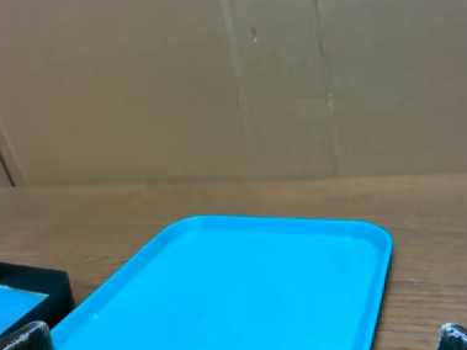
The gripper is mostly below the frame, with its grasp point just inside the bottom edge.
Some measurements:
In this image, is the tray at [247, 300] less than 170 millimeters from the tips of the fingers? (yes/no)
No.
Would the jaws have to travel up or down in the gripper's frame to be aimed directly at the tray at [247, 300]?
Down.
